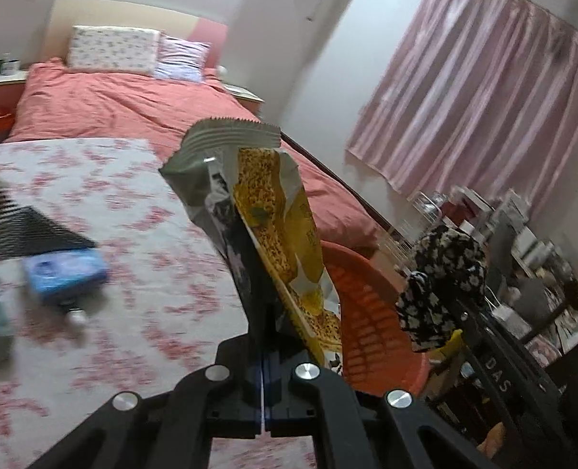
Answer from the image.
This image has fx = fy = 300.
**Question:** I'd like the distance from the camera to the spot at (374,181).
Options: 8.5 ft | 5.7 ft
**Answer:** 8.5 ft

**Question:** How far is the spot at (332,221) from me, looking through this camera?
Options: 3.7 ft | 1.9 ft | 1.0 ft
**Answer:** 3.7 ft

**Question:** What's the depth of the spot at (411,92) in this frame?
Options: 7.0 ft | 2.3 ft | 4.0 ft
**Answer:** 7.0 ft

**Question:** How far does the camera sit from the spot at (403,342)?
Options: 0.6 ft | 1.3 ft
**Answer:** 1.3 ft

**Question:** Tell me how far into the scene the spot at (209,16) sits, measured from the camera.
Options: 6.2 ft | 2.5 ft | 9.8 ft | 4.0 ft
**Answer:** 6.2 ft

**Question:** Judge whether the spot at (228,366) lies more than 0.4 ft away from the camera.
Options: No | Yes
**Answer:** No

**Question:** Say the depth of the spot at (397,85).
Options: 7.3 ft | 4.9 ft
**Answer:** 7.3 ft

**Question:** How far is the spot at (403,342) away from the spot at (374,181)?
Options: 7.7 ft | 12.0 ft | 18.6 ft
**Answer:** 7.7 ft

